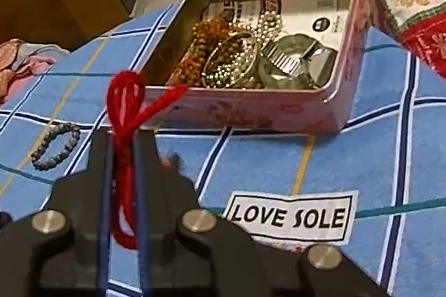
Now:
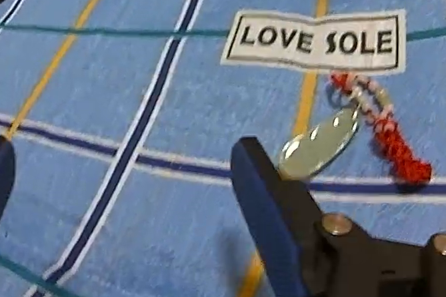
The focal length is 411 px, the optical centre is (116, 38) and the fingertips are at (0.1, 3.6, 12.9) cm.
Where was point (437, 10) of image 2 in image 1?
[382, 192]
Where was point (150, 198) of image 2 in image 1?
out of view
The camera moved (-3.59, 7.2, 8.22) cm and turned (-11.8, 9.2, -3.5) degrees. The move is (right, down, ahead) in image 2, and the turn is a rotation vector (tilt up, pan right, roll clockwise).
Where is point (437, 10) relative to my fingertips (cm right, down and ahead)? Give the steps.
Match in image 1: (382, 192)
Lens distortion: too large to triangulate
Depth by eye ~ 15.9 cm
Right of the camera ~ 16.1 cm
Down from the camera ~ -1.4 cm
Offset = (right, down, depth) - fingertips = (16.1, -1.4, 15.9) - (0.1, 3.6, 12.9) = (16.0, -5.0, 3.0) cm
Would the fingertips close on that exact spot? no
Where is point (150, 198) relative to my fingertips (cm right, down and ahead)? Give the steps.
Match in image 1: out of view, so can't triangulate
Depth by eye ~ 17.5 cm
Right of the camera ~ 1.5 cm
Down from the camera ~ 7.2 cm
Offset = (right, down, depth) - fingertips = (1.5, 7.2, 17.5) - (0.1, 3.6, 12.9) = (1.4, 3.6, 4.6) cm
Would the fingertips close on that exact spot? no
